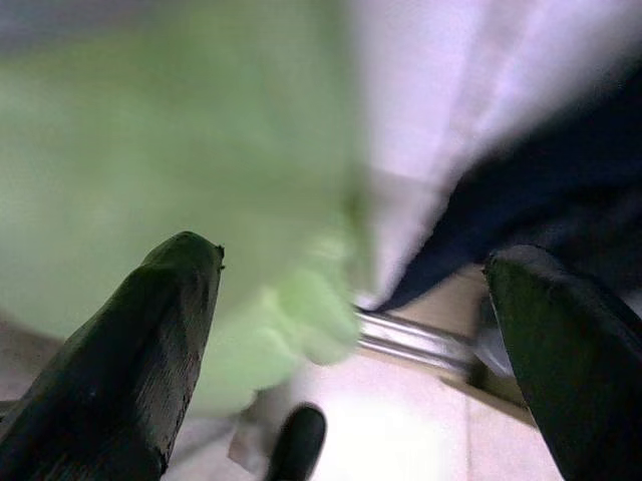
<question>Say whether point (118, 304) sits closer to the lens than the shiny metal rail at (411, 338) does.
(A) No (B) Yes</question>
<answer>(B) Yes</answer>
